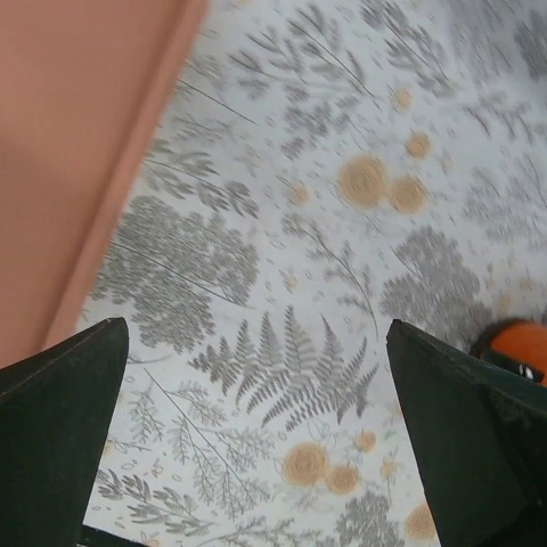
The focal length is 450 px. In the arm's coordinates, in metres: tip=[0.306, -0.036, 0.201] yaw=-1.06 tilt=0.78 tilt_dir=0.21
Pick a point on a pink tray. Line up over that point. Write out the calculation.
Pink tray: pixel (37, 97)
Going straight down, the gripper lands at: (189, 267)
Offset right in the image ≈ -0.092 m
Offset up in the image ≈ 0.106 m
Image right, in the arm's axes = (cos(yaw), sin(yaw)) = (cos(-1.06), sin(-1.06)) = (0.489, -0.872)
Image up, in the arm's axes = (-sin(yaw), cos(yaw)) = (0.872, 0.489)
Move = offset right × image right + offset up × image up = -0.092 × (0.489, -0.872) + 0.106 × (0.872, 0.489) = (0.047, 0.132) m
Goal = tip + move = (0.306, -0.036) + (0.047, 0.132) = (0.353, 0.096) m
Length of the move = √(0.047² + 0.132²) = 0.140 m
Already lined up (within 0.02 m)? 0.140 ≥ 0.02, so no
